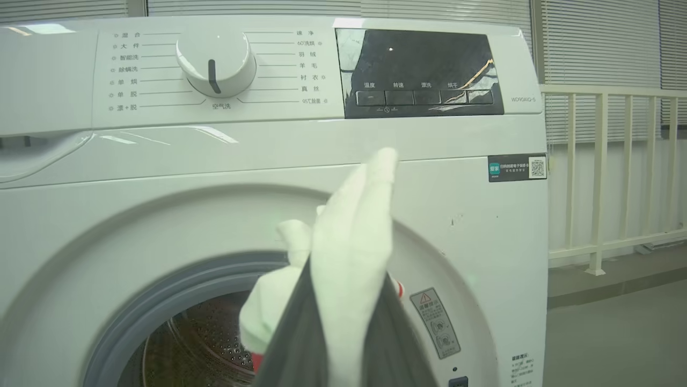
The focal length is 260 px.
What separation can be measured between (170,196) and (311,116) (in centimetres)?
12.4

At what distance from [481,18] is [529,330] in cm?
151.2

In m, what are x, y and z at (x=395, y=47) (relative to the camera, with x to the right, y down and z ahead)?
(0.042, -0.134, 0.214)

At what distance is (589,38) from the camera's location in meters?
1.336

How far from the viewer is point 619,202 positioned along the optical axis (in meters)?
1.466

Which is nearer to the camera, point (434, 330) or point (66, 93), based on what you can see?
point (66, 93)

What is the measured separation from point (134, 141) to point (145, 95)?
0.035m

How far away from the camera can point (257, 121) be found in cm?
20.0

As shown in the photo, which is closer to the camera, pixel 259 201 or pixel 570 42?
pixel 259 201

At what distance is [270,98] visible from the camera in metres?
0.200

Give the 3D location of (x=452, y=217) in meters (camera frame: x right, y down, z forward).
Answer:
(0.099, 0.009, 0.238)

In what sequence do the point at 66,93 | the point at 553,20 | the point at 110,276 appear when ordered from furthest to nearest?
1. the point at 553,20
2. the point at 110,276
3. the point at 66,93

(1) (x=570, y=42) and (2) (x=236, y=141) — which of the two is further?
(1) (x=570, y=42)

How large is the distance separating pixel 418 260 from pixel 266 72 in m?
0.213

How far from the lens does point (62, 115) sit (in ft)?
0.579

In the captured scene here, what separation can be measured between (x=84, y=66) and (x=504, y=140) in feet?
1.139

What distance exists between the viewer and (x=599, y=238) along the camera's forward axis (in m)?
1.370

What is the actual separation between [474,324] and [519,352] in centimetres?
6.0

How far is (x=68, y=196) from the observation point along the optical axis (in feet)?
0.594

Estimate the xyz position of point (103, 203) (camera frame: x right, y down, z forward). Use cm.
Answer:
(-17.9, -0.3, 18.6)

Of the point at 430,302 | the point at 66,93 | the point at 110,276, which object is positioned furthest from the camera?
the point at 430,302

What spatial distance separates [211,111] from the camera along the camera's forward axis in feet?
0.633

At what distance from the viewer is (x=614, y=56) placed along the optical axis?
54.06 inches
